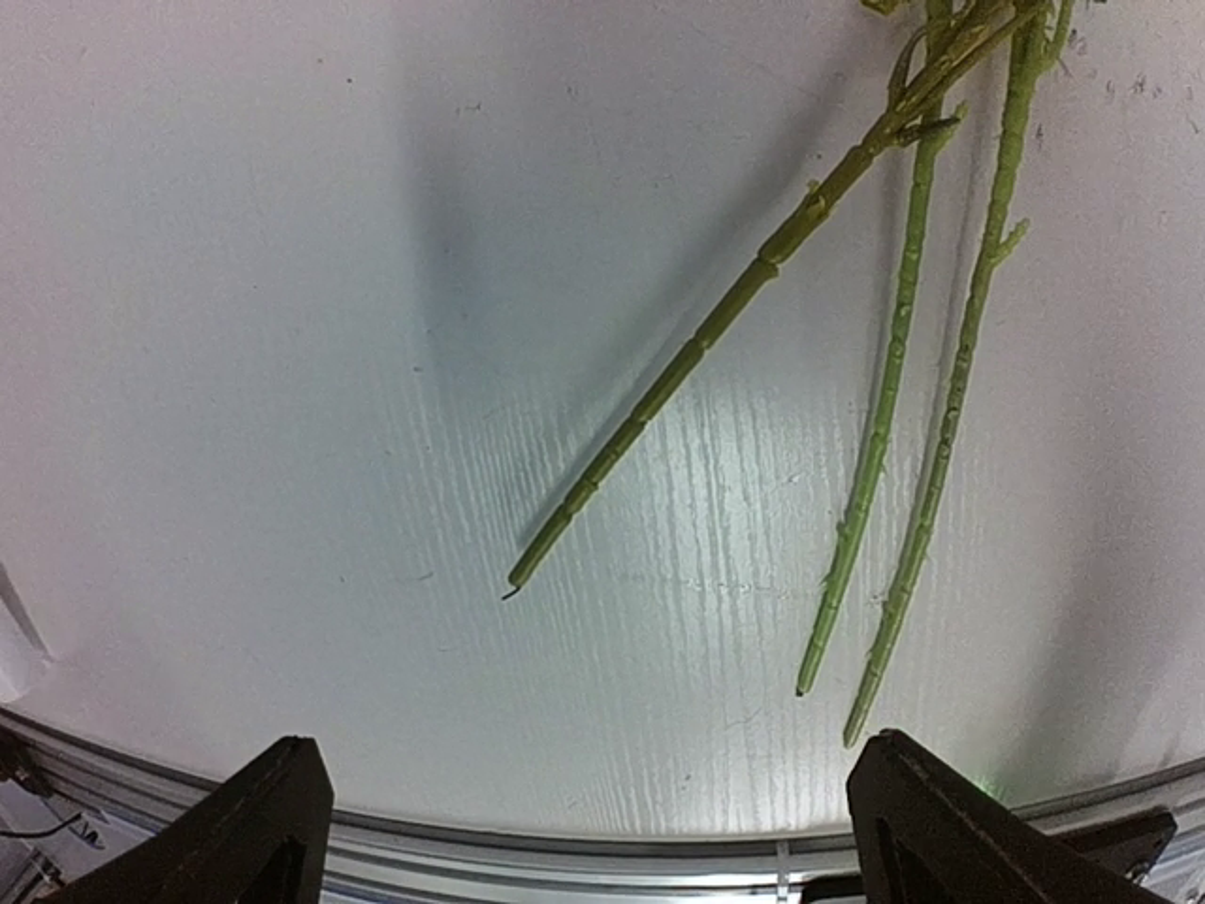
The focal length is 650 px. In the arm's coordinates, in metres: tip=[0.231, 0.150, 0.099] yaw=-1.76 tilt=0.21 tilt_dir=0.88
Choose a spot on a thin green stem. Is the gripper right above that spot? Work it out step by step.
Thin green stem: at (825, 620)
Spot straight below the gripper: (661, 500)
Gap right in the picture ≈ 0.056 m
Gap up in the picture ≈ -0.040 m
Picture right, in the arm's axes = (cos(yaw), sin(yaw)) = (cos(-1.76), sin(-1.76)) = (-0.188, -0.982)
Picture up, in the arm's axes = (-sin(yaw), cos(yaw)) = (0.982, -0.188)
Move = gap right * picture right + gap up * picture up = 0.056 * (-0.188, -0.982) + (-0.040) * (0.982, -0.188) = (-0.050, -0.047) m
Target = tip + move = (0.231, 0.150) + (-0.050, -0.047) = (0.181, 0.103) m
Distance to move = sqrt((-0.050)^2 + (-0.047)^2) = 0.069 m
Lined up (within 0.02 m)? 0.069 >= 0.02, so no
